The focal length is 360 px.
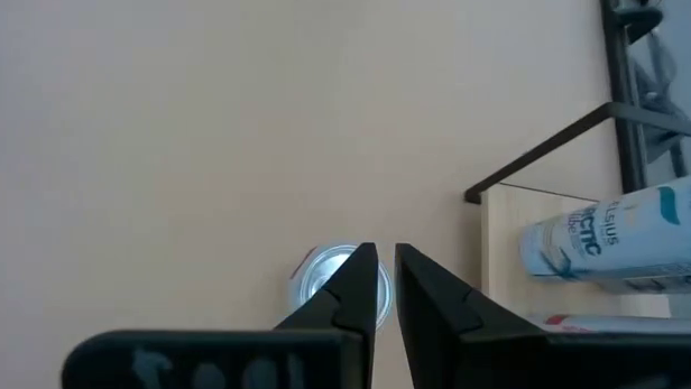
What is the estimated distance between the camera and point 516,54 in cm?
46.1

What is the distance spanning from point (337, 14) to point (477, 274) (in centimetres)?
32.7

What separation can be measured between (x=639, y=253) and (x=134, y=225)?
14.81 inches

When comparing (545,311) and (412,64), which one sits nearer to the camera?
(545,311)

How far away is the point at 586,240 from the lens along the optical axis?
0.842 feet

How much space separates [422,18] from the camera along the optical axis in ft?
1.458

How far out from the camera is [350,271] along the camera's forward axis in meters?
0.083

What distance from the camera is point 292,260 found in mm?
331

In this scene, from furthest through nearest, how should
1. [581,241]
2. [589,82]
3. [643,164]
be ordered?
[589,82] → [643,164] → [581,241]

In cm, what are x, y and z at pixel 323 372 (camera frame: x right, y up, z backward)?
(-0.2, -1.7, -3.5)

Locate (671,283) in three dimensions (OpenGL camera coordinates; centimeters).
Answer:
(21.9, -6.0, -23.8)

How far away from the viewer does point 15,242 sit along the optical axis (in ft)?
0.949

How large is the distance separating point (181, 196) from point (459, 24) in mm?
385

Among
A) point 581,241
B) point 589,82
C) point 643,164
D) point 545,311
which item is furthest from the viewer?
point 589,82

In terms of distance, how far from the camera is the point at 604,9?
20.37 inches

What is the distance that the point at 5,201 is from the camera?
0.970 ft

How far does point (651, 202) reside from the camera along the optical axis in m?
0.218

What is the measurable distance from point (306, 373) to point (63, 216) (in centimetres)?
35.2

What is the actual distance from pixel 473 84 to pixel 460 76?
1.9cm

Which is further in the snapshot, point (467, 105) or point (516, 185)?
point (467, 105)

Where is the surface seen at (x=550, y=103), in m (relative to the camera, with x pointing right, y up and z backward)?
(0.258, 0.114, -0.451)

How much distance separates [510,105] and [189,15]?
376 mm
